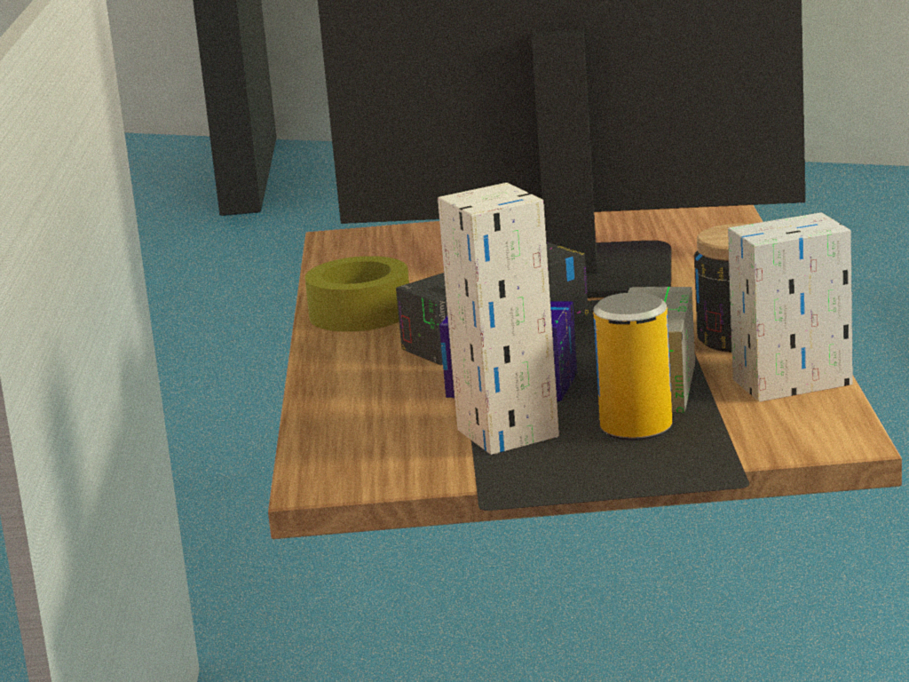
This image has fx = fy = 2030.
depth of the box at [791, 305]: 189 centimeters
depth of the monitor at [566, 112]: 220 centimeters
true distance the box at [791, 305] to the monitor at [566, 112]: 43 centimeters
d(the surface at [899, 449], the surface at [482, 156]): 126 centimeters
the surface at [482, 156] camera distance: 226 centimeters
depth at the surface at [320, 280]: 220 centimeters
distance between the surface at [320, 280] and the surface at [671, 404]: 48 centimeters
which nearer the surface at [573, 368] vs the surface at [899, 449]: the surface at [573, 368]
